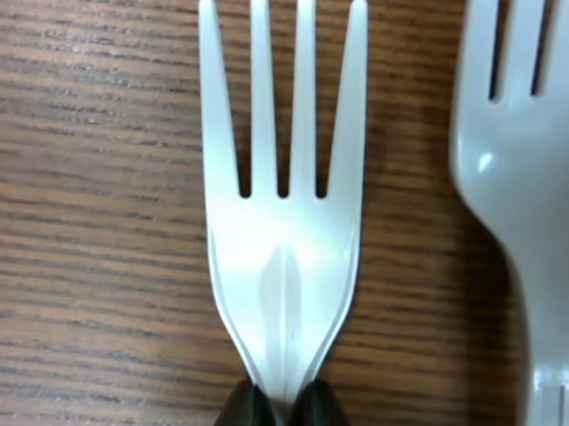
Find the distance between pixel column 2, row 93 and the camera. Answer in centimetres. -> 8.9 cm.
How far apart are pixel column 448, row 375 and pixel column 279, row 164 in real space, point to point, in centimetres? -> 5.3 cm.
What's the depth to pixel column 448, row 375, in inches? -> 3.8 in.
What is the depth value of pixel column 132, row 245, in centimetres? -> 9.3 cm.
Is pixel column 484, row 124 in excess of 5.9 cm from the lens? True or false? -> True.
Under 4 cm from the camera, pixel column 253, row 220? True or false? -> False.
